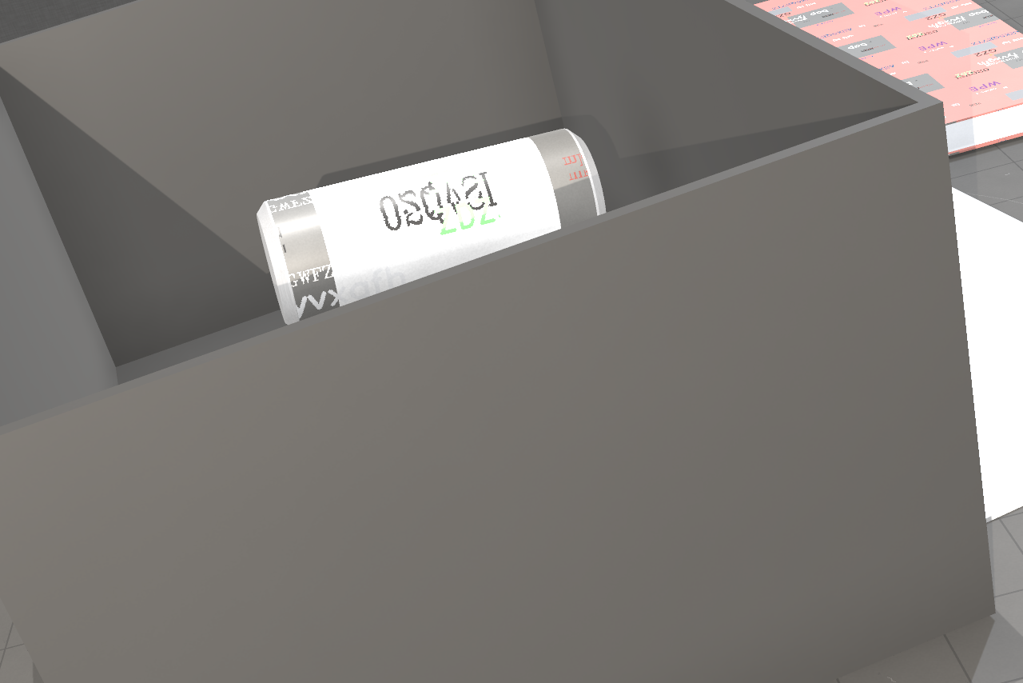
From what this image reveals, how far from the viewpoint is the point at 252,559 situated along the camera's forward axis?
1.242 feet

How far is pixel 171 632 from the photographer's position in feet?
1.248

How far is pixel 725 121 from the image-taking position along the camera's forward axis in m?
0.529

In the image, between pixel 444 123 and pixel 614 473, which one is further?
pixel 444 123

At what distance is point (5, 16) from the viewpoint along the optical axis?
13.312ft

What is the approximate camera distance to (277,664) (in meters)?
0.394

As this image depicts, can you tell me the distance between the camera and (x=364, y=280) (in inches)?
23.01

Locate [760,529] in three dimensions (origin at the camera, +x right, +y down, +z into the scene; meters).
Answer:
(0.070, 0.053, 0.422)

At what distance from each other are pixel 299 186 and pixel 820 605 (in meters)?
0.387

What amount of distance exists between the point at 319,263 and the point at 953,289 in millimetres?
258

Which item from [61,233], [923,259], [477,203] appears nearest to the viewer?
[923,259]

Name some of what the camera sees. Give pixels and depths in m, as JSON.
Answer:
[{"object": "can", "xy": [423, 219], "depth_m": 0.585}]

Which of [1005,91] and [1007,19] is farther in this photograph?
[1007,19]

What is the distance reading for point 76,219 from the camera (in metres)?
0.712

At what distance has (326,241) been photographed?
0.578 m

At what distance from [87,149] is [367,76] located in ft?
0.445

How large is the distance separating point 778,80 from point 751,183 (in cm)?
10.6

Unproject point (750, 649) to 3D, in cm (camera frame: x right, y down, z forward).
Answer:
(7.0, 9.0, 44.0)
